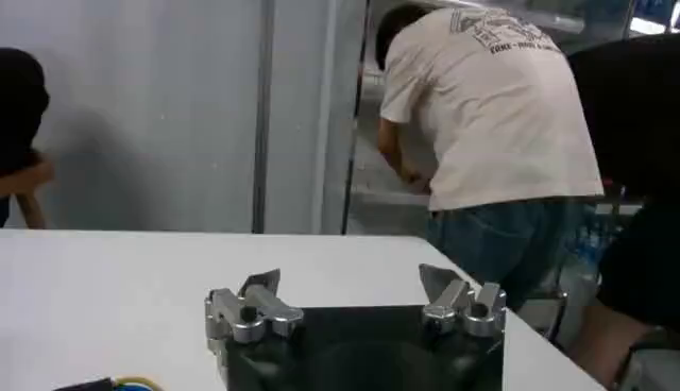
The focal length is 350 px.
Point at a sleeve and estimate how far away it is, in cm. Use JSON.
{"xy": [407, 69], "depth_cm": 88.7}
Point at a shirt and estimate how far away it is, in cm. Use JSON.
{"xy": [478, 72], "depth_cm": 72.7}
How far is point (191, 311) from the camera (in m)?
0.377
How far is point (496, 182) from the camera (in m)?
0.669
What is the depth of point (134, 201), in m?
1.719
